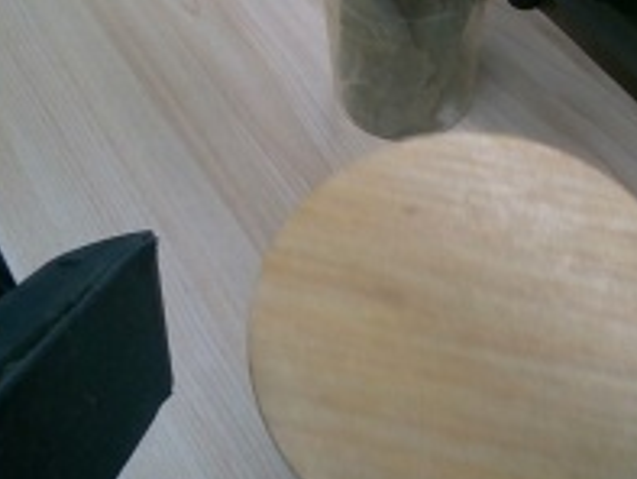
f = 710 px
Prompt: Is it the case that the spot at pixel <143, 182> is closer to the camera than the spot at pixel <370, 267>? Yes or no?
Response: no

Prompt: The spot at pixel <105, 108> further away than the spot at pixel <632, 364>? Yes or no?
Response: yes

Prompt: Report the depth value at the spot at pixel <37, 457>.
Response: roughly 0.068m

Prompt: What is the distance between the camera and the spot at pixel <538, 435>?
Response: roughly 0.091m

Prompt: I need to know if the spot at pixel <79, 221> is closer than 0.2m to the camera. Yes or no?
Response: no

